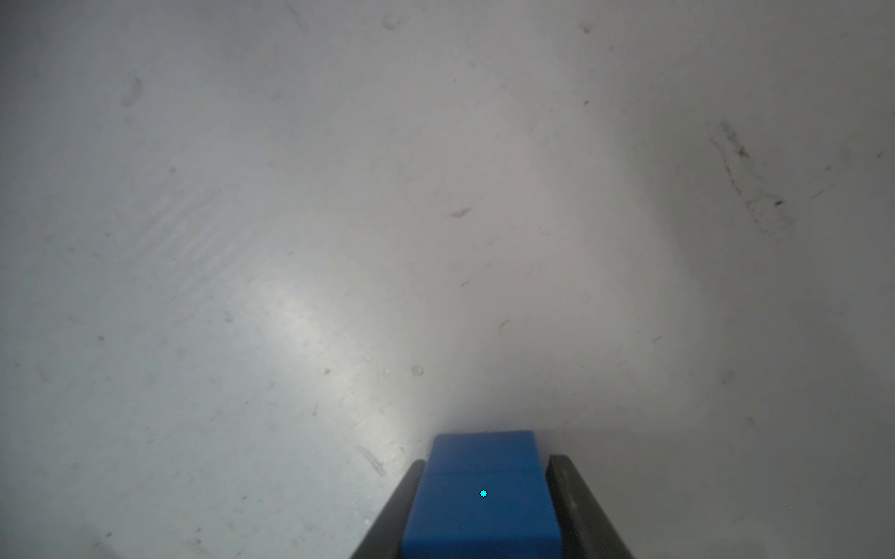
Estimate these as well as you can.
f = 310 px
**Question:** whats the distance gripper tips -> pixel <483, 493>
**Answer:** about 2.1 centimeters

